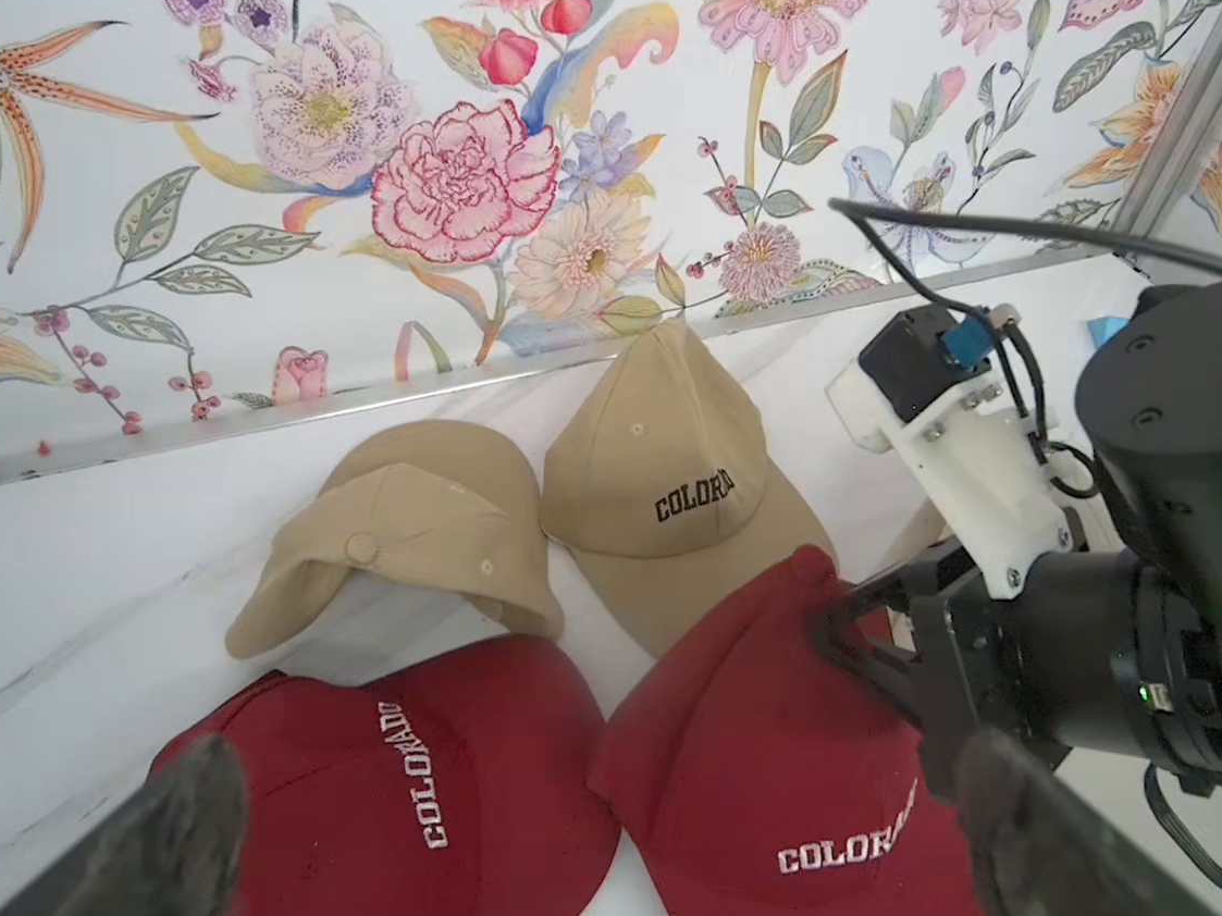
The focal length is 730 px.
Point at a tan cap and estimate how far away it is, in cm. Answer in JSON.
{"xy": [676, 512], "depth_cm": 49.6}
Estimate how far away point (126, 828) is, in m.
0.08
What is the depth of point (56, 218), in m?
0.51
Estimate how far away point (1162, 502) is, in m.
0.15
